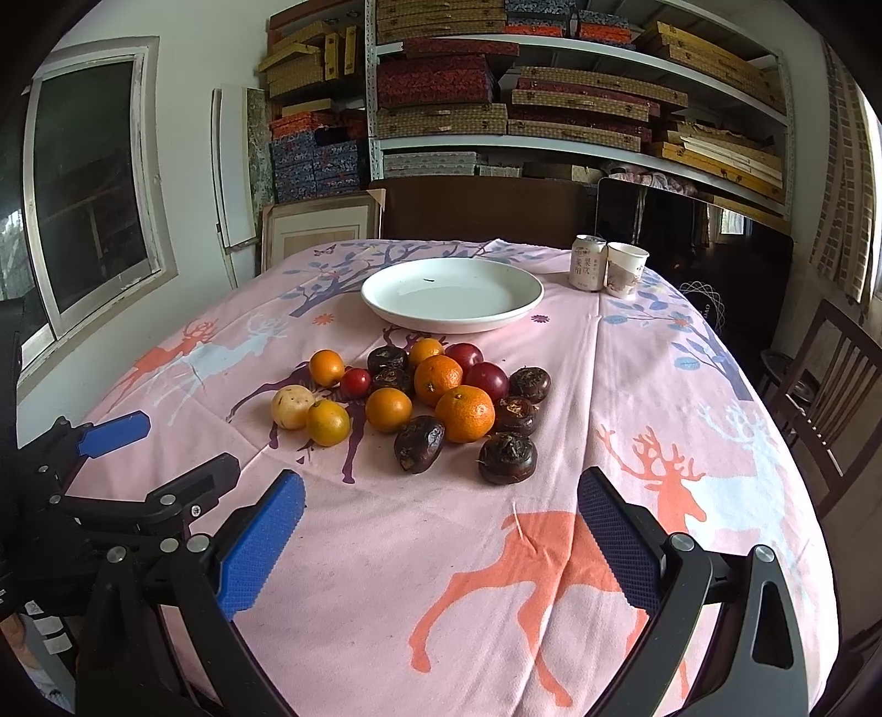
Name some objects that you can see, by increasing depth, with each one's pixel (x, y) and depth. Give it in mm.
dark brown water chestnut: [505, 458]; 227 mm
dark brown water chestnut: [420, 440]; 236 mm
dark brown water chestnut: [515, 414]; 270 mm
pale yellow fruit: [290, 406]; 272 mm
red cherry tomato: [489, 377]; 289 mm
dark brown water chestnut: [534, 384]; 299 mm
red cherry tomato: [355, 383]; 307 mm
dark brown water chestnut: [388, 376]; 314 mm
red cherry tomato: [467, 355]; 320 mm
dark brown water chestnut: [380, 358]; 341 mm
white paper cup: [626, 262]; 466 mm
white plate: [440, 295]; 503 mm

